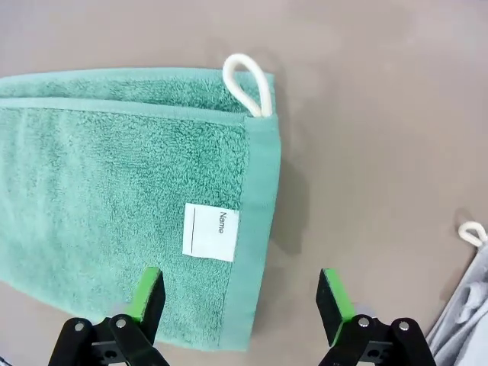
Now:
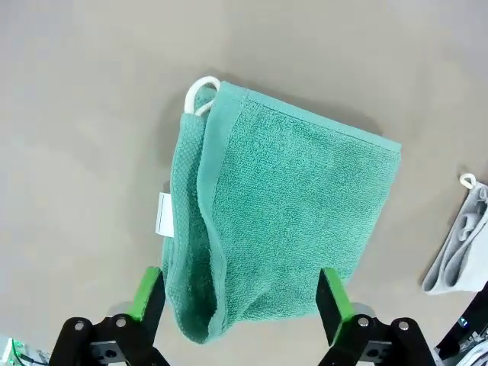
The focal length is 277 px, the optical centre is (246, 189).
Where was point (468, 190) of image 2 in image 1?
[475, 248]
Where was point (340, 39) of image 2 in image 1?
[214, 27]
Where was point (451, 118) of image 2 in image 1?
[433, 133]
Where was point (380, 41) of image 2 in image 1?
[281, 20]
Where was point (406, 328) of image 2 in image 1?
on the gripper
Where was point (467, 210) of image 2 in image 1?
[474, 277]
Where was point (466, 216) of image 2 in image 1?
[469, 287]
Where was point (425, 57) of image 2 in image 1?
[371, 37]
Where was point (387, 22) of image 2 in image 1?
out of view
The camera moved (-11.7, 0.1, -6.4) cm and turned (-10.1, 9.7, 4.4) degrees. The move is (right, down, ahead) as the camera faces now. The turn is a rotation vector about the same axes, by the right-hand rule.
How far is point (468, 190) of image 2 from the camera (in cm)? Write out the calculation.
Same point in image 1: (475, 248)
Lens distortion: too large to triangulate
Depth ≈ 26.2 cm
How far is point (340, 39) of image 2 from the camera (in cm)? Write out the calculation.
Same point in image 1: (214, 27)
Lens distortion: too large to triangulate
Depth ≈ 17.7 cm
